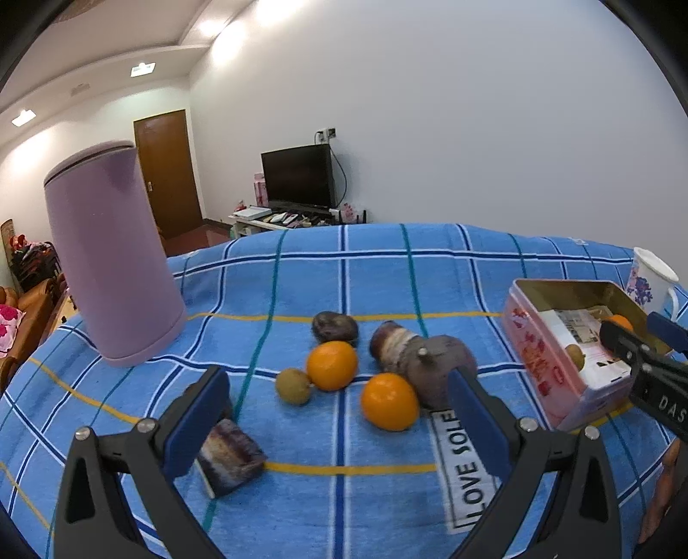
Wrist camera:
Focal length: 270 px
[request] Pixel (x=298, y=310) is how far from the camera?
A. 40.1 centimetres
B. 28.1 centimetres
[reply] B
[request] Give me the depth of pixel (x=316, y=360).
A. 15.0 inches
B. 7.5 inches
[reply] B
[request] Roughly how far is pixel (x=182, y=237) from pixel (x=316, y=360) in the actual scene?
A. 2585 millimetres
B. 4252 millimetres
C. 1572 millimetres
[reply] B
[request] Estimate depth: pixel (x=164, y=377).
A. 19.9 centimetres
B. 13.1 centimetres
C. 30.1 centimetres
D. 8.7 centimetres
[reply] A
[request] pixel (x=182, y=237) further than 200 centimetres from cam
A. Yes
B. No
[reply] A
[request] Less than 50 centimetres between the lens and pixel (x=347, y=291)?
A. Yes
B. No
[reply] A
